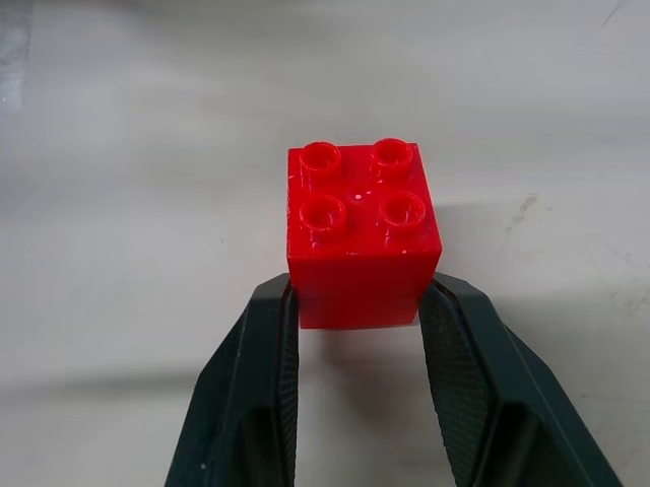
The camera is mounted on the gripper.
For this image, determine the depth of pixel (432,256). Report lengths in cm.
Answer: roughly 7.7 centimetres
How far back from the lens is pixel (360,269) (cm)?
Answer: roughly 8.0 centimetres
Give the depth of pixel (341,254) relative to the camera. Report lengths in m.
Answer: roughly 0.077 metres
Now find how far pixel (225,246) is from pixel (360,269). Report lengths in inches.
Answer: roughly 2.3 inches
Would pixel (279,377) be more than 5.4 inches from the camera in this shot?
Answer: no
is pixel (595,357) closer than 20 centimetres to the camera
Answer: yes
